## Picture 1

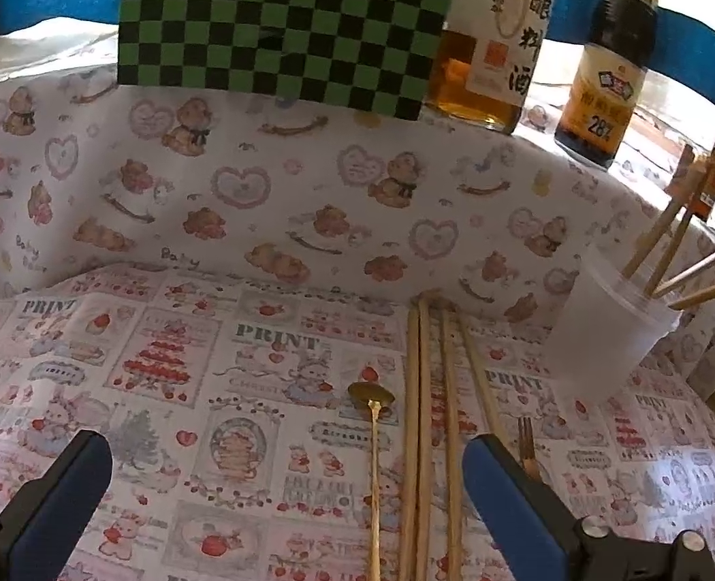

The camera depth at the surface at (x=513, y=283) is 12.9 inches.
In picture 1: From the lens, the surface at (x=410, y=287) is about 12.5 inches away.
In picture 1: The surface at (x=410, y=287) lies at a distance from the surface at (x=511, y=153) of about 4.9 inches.
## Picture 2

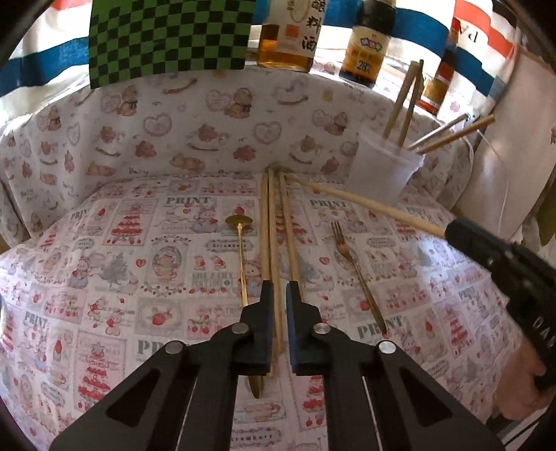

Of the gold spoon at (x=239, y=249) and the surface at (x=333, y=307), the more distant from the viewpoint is the gold spoon at (x=239, y=249).
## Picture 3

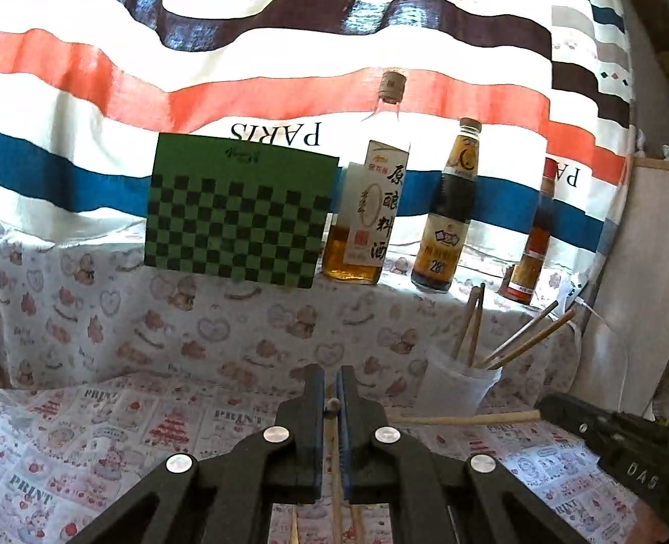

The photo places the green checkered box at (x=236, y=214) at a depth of 10.7 inches.
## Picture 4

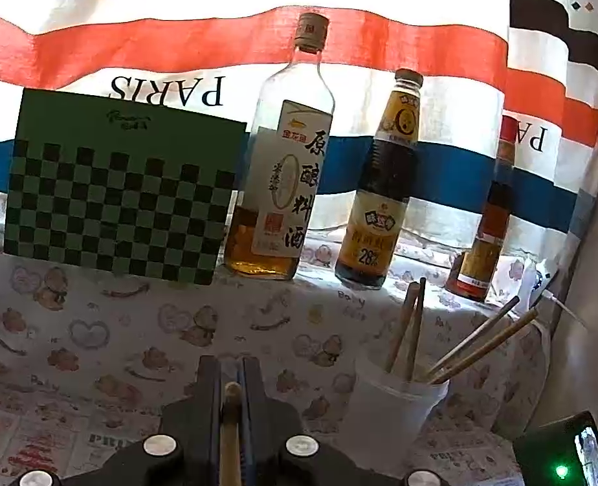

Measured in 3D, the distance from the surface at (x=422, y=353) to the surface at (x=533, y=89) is 15.3 inches.
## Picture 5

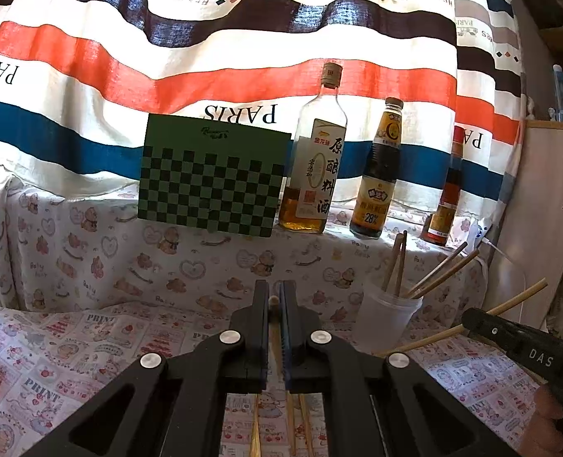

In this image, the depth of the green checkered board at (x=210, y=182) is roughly 11.2 inches.
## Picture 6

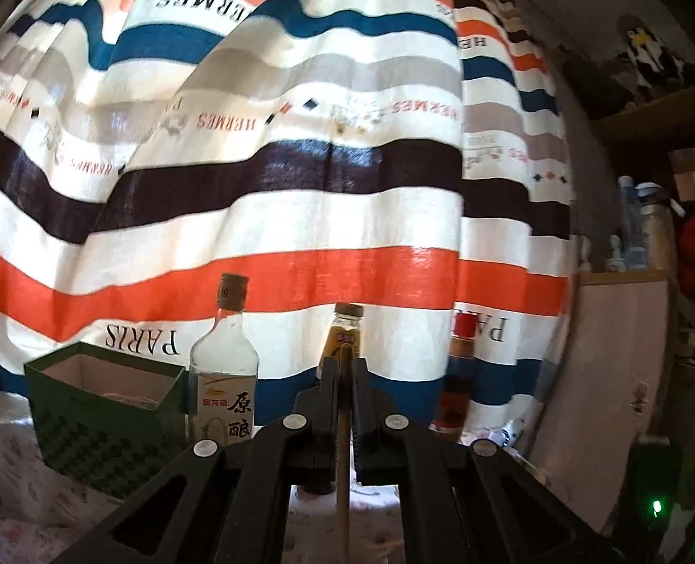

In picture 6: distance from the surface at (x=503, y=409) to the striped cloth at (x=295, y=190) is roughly 16.6 inches
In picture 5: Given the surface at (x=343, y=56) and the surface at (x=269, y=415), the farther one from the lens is the surface at (x=343, y=56).
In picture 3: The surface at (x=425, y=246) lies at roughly 16.0 inches from the camera.
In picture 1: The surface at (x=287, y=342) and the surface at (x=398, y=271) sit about 3.9 inches from each other.
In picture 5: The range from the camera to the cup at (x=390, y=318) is 12.5 inches.
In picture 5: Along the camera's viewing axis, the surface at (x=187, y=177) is 11.0 inches out.
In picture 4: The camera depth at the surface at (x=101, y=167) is 10.2 inches.
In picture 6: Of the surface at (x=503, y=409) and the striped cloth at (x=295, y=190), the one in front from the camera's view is the striped cloth at (x=295, y=190).
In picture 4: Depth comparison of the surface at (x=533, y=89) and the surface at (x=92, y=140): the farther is the surface at (x=533, y=89).
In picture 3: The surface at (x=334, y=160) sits 10.9 inches from the camera.
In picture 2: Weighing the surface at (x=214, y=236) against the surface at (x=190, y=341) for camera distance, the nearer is the surface at (x=190, y=341).
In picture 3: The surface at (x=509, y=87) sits 12.7 inches from the camera.
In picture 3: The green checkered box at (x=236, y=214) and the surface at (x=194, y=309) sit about 4.4 inches from each other.
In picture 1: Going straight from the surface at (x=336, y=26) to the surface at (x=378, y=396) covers 8.2 inches.
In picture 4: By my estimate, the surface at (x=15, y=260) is 10.4 inches from the camera.
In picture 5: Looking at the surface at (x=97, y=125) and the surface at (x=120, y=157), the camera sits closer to the surface at (x=97, y=125).
